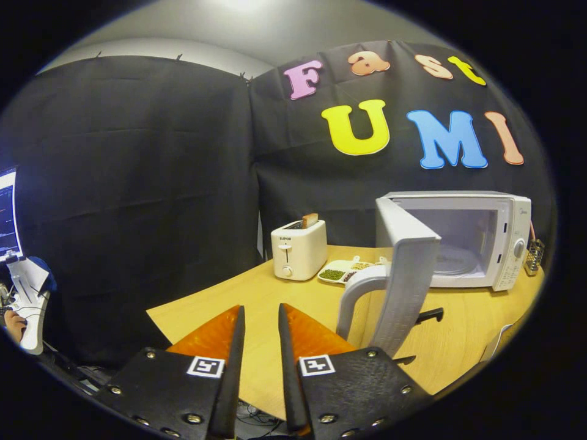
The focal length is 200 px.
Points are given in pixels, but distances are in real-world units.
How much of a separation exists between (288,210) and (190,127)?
69.5 centimetres

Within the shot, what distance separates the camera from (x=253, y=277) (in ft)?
1.975

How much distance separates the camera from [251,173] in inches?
41.66

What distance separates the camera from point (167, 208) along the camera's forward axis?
695 millimetres

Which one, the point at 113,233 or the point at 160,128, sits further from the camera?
the point at 160,128

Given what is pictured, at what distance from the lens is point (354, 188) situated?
85.7cm

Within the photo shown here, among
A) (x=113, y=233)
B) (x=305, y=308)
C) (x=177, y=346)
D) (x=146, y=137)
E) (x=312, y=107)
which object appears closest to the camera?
(x=177, y=346)

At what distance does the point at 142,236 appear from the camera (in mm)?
607

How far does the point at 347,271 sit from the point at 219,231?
2.039 ft

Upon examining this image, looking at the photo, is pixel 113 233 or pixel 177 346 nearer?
pixel 177 346

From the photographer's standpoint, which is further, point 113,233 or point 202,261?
point 202,261

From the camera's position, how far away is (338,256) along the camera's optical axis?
0.733 m

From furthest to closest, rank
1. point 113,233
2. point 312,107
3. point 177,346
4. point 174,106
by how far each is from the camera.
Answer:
point 312,107, point 174,106, point 113,233, point 177,346

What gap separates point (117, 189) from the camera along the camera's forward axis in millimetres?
516

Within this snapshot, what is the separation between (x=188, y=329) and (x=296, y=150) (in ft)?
3.189

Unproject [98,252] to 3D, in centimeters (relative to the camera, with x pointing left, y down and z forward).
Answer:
(68.9, 12.8, 44.9)

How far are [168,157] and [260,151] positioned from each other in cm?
54.0

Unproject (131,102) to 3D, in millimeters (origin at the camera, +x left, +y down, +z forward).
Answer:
(647, -598, 486)

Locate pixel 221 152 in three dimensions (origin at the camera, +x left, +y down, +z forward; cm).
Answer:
(34.7, -39.0, 89.6)

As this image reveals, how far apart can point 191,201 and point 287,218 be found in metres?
0.502

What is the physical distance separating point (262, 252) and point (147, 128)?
0.958 meters

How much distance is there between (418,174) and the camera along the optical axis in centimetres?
68.7

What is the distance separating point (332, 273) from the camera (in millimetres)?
567
